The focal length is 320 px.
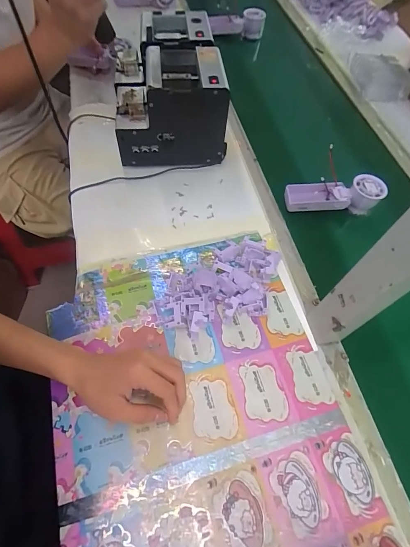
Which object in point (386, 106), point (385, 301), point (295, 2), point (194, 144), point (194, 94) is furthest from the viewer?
point (295, 2)

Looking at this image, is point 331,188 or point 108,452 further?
point 331,188

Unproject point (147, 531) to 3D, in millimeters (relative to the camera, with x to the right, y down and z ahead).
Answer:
(-59, 264, 325)

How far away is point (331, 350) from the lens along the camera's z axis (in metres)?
0.439

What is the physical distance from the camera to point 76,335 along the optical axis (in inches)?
16.66

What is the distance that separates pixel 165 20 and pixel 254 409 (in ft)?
2.521

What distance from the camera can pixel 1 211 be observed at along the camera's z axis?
84.4 cm

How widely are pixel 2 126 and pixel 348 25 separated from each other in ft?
3.061

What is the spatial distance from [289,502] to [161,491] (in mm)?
139

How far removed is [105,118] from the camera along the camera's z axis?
647mm

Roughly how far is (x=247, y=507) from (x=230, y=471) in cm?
3.6

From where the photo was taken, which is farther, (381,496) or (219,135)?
(219,135)

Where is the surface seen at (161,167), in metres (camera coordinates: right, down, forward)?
(-0.080, -0.193, 0.576)

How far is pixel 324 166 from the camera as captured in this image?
969mm

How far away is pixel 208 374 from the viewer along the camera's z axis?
40.4 centimetres

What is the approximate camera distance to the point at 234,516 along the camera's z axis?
336mm

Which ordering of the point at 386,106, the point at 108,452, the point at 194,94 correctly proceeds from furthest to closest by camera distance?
1. the point at 386,106
2. the point at 194,94
3. the point at 108,452

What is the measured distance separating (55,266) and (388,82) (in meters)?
1.202

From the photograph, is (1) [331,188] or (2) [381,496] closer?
(2) [381,496]

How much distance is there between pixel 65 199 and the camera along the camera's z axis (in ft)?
2.620

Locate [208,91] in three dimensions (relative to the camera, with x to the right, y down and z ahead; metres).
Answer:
(0.005, -0.278, 0.481)

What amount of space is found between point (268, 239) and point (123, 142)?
12.03 inches

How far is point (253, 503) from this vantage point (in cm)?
34.2
